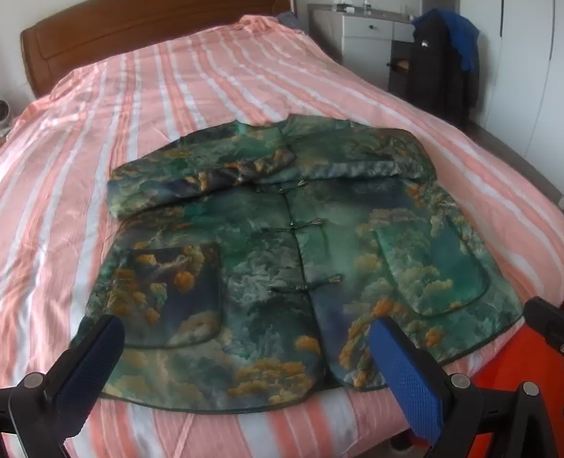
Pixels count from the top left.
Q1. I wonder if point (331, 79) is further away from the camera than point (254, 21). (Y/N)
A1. N.

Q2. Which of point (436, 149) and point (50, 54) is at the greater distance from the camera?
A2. Point (50, 54).

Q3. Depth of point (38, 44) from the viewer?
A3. 3.8ft.

